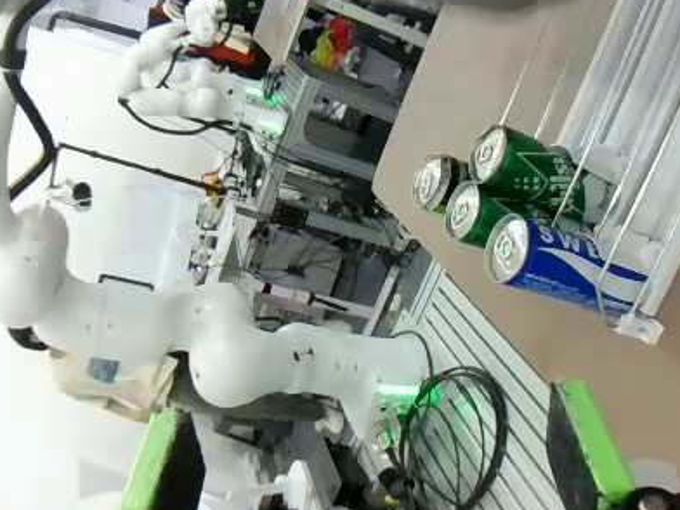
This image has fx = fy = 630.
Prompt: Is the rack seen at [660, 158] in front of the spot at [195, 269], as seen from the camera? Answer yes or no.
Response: Yes

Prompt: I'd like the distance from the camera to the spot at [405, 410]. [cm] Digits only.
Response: 101.0

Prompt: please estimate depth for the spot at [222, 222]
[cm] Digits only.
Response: 287.3

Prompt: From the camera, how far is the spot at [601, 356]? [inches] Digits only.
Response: 20.3

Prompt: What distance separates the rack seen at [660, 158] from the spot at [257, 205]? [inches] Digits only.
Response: 93.2

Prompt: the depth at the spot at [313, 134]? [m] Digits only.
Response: 2.932

